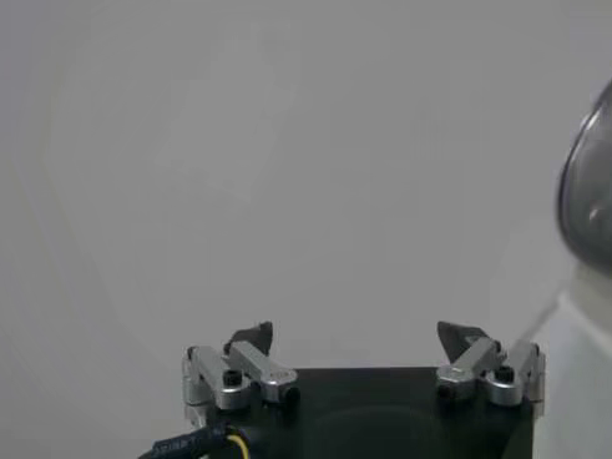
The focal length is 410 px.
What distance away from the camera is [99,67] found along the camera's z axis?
1.927 feet

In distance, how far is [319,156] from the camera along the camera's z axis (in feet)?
1.87

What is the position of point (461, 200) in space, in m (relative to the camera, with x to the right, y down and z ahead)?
(0.217, -0.040, 0.559)

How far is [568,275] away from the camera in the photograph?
56.3 centimetres

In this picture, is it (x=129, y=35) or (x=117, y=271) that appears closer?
(x=129, y=35)

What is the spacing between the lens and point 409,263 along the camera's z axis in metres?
0.59

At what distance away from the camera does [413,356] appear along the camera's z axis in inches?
24.52

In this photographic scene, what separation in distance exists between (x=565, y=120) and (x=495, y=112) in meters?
0.09

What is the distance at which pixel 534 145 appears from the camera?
530 mm

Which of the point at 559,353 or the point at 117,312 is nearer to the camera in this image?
the point at 559,353

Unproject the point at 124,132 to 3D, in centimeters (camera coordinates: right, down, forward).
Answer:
(-25.6, -13.6, 59.8)

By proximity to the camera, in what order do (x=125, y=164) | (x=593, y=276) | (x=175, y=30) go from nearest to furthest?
(x=593, y=276)
(x=175, y=30)
(x=125, y=164)

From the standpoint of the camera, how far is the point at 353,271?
0.60 m

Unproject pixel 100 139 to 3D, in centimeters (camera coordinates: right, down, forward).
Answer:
(-29.2, -12.8, 60.5)

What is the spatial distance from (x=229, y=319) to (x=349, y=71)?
0.40m

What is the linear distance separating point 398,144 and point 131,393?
0.59m

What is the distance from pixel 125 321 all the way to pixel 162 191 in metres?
0.22

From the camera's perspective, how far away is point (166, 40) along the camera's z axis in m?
0.57

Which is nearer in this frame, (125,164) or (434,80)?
(434,80)

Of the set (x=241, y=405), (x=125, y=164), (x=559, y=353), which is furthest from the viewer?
(x=125, y=164)

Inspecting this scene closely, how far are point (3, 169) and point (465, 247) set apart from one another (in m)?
0.69

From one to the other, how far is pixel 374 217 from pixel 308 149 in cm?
13.3

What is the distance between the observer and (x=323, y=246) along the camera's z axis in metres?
0.60
